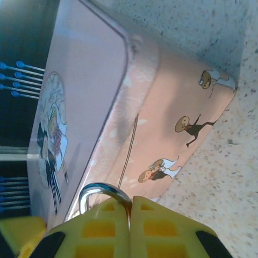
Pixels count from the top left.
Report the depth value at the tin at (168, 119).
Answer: The tin at (168, 119) sits about 12.4 centimeters away.
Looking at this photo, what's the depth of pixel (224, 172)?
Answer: Depth: 14.2 centimeters.
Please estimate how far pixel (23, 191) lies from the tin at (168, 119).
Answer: Around 82.5 centimeters.
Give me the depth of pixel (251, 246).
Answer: Pixel (251, 246) sits about 12.4 centimeters away.
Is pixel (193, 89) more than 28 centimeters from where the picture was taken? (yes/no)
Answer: no
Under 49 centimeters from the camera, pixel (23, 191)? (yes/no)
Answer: no
